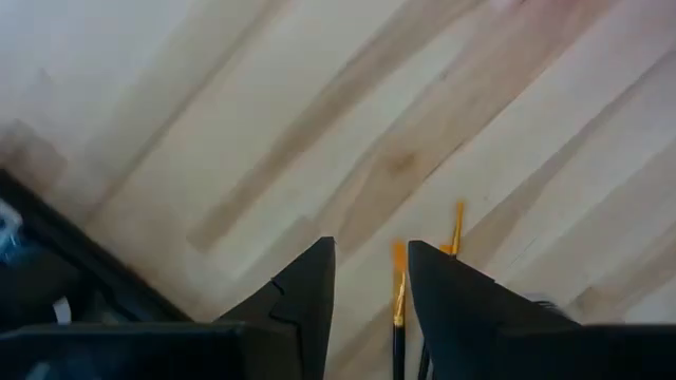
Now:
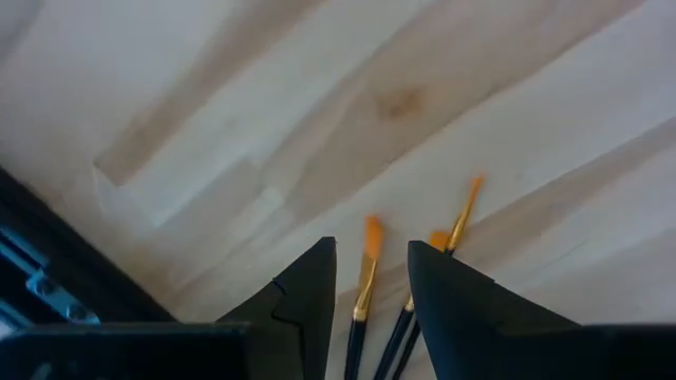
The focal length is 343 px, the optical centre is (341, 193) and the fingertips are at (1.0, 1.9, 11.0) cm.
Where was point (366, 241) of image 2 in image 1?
[394, 260]
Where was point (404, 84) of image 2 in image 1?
[403, 150]
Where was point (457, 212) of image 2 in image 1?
[453, 227]
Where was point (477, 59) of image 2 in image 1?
[445, 129]
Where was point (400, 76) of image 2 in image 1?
[400, 146]
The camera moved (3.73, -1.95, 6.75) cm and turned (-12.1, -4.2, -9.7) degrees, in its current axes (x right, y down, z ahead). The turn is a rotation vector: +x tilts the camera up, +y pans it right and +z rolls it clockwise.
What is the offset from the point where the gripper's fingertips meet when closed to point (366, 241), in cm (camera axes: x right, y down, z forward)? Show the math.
In image 1: (394, 260)
Lens distortion: small
Corrected for the turn = (394, 260) rotated by (12.1, 4.2, 9.7) degrees = (413, 197)
Shift in x = 413 - 366 = 47 px
Pixels from centre = 413 - 341 = 72 px
Depth = (focal length · move right - pixels from centre · move ahead) / shift = (343 · 3.73 - 72 · 6.75) / 47 = (1279.39 - 486) / 47 = 793.39 / 47 = 16.9 cm
Right of the camera = (x - centre x) · depth / focal length = (366 - 341) · 16.9 / 343 = 1.2 cm
Down from the camera = (y - centre y) · depth / focal length = (241 - 193) · 16.9 / 343 = 2.4 cm
Offset = (right, down, depth) - fingertips = (1.2, 2.4, 16.9) - (1.0, 1.9, 11.0) = (0.2, 0.5, 5.9) cm
Between the fingers? no
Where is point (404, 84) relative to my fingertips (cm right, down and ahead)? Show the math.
In image 1: (403, 150)
Lens distortion: small
Corrected for the turn = (403, 150) rotated by (12.1, 4.2, 9.7) degrees = (446, 86)
Shift in x = 446 - 404 = 42 px
Pixels from centre = 446 - 341 = 105 px
Depth = (focal length · move right - pixels from centre · move ahead) / shift = (343 · 3.73 - 105 · 6.75) / 42 = (1279.39 - 708.75) / 42 = 570.64 / 42 = 13.6 cm
Right of the camera = (x - centre x) · depth / focal length = (404 - 341) · 13.6 / 343 = 2.5 cm
Down from the camera = (y - centre y) · depth / focal length = (84 - 193) · 13.6 / 343 = -4.3 cm
Offset = (right, down, depth) - fingertips = (2.5, -4.3, 13.6) - (1.0, 1.9, 11.0) = (1.5, -6.2, 2.6) cm
Between the fingers? no
